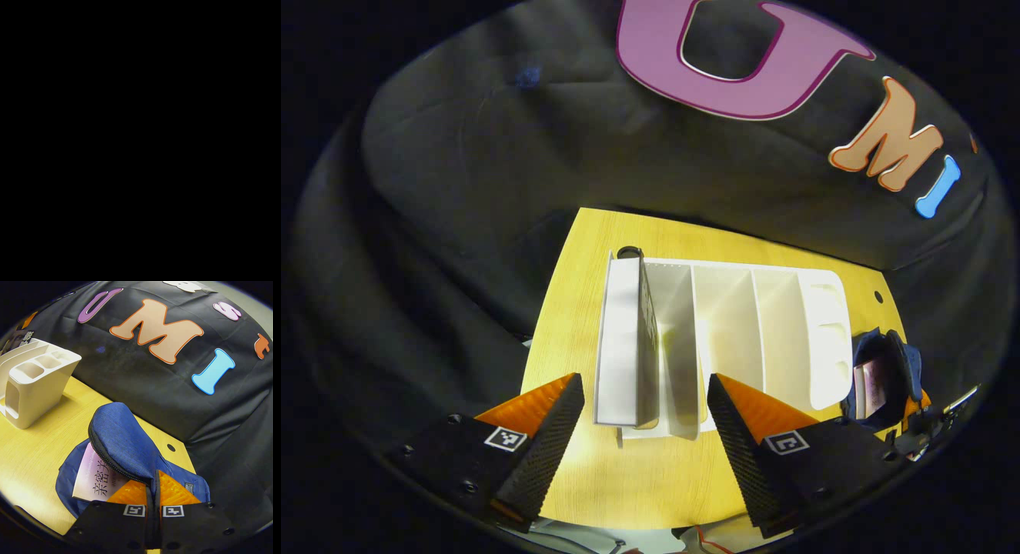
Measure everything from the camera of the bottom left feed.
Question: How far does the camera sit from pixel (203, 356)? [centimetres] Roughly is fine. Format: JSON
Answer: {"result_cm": 46}

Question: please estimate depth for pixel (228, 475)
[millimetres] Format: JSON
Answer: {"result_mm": 519}

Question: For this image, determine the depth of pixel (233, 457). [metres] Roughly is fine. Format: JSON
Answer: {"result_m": 0.55}

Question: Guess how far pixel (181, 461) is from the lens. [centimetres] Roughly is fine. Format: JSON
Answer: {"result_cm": 49}

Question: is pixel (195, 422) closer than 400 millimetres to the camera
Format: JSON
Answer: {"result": false}

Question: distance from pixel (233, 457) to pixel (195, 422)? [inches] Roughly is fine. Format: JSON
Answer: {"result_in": 15}

